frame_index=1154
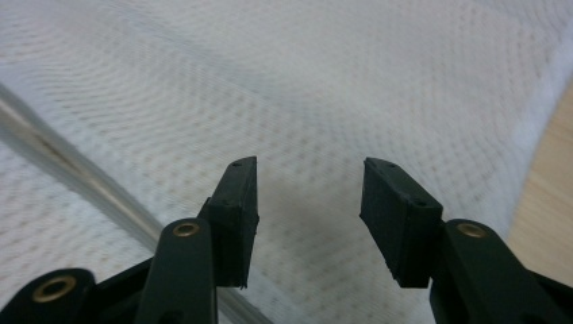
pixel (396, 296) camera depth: 120 mm
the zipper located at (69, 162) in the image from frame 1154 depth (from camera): 137 mm
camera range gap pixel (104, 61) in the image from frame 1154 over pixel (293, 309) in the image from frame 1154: 46 mm
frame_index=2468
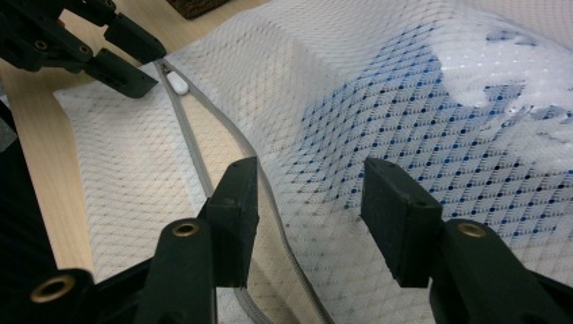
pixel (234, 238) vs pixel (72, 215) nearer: pixel (234, 238)
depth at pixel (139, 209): 180 mm
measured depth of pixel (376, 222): 91 mm
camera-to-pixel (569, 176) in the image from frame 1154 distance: 142 mm
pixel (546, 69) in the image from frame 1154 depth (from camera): 166 mm
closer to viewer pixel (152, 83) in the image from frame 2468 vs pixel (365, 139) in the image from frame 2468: pixel (365, 139) in the image from frame 2468
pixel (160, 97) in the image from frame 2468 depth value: 221 mm
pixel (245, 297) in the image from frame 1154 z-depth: 117 mm
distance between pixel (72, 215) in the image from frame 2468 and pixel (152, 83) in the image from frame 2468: 105 mm
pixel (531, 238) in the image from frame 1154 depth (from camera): 130 mm
